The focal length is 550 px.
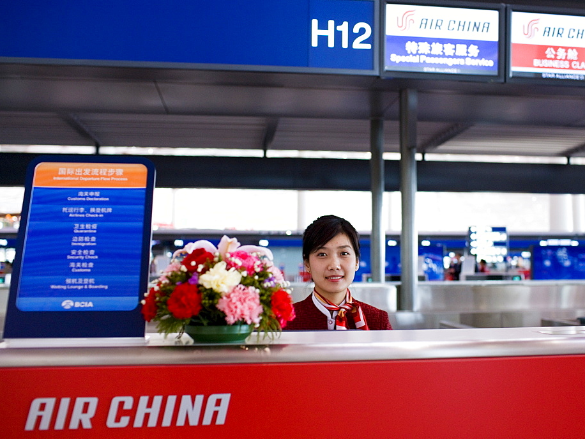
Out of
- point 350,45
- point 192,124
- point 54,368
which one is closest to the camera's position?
point 54,368

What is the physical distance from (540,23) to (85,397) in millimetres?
5082

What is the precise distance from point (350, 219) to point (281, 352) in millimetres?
25716

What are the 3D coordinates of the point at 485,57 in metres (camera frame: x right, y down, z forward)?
(1.72, -1.44, 4.92)

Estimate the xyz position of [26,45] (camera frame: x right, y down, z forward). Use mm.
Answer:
(-2087, -1368, 4371)

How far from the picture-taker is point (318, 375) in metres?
1.60

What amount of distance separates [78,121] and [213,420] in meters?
7.10

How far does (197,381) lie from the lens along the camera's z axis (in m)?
1.55

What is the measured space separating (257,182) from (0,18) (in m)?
4.98

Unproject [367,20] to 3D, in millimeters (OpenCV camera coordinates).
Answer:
(635, -1686, 4676)

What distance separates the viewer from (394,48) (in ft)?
15.6

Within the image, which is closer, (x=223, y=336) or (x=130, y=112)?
(x=223, y=336)

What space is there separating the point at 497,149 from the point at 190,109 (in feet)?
20.5

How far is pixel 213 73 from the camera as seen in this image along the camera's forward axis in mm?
4599

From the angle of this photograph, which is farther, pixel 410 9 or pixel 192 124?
pixel 192 124

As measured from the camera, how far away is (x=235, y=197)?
28618 mm

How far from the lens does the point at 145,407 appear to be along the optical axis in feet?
5.03

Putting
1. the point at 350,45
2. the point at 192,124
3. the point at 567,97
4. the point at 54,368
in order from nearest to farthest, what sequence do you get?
the point at 54,368 → the point at 350,45 → the point at 567,97 → the point at 192,124

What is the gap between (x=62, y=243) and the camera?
67.3 inches

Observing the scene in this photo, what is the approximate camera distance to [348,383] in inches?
63.4

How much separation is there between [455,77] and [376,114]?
183 centimetres

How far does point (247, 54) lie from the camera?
4517mm

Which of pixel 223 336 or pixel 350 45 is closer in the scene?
pixel 223 336
